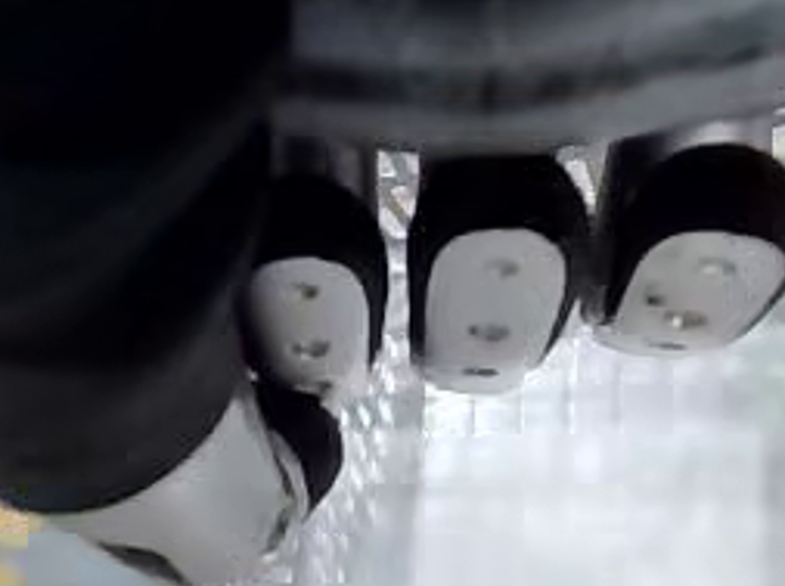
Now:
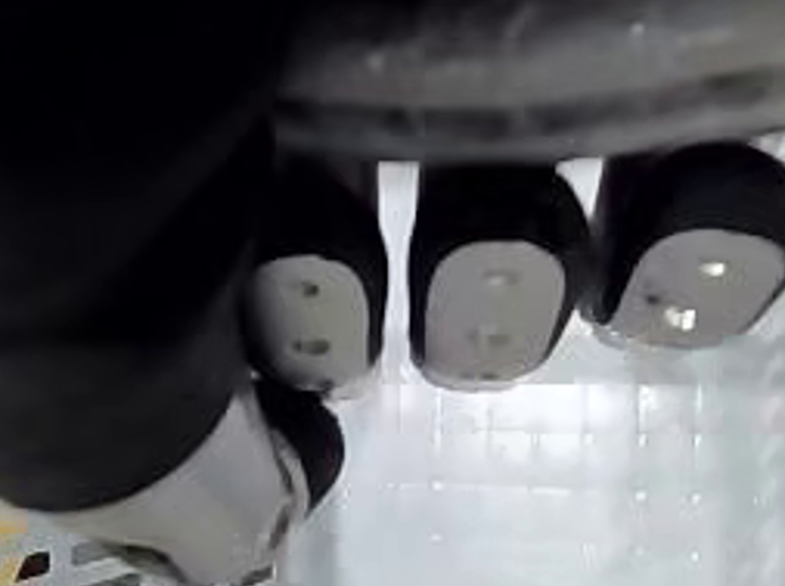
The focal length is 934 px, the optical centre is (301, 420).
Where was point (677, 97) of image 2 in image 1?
on the gripper
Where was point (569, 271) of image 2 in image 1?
on the gripper
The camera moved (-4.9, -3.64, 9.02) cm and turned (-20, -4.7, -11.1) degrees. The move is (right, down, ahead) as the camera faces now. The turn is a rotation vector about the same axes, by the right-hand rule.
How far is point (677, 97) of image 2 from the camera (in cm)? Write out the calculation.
Match in image 1: it moves with the camera, so can't triangulate
Depth by eye ≈ 6.0 cm
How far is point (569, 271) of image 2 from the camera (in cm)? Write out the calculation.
Match in image 1: it moves with the camera, so can't triangulate
Depth by eye ≈ 8.7 cm
